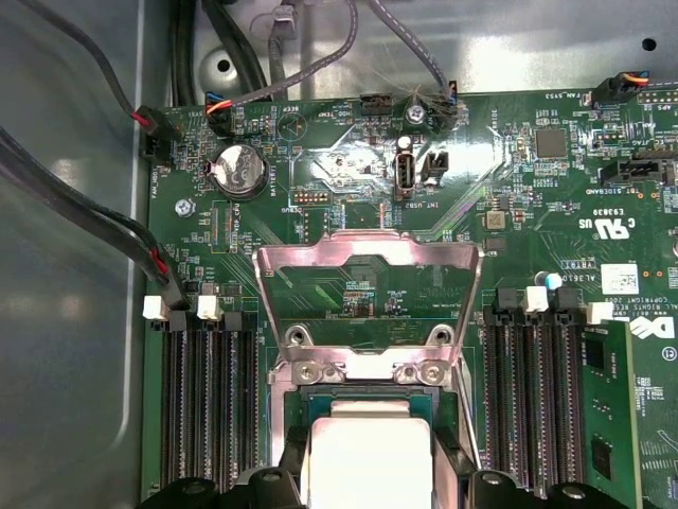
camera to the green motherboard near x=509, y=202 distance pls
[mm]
162 mm

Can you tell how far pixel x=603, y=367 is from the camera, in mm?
137 mm

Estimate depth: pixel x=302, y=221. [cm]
16.8 cm

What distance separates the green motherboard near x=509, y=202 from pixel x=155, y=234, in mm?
143 mm

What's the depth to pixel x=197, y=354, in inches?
6.4 in

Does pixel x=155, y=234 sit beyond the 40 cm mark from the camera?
nope

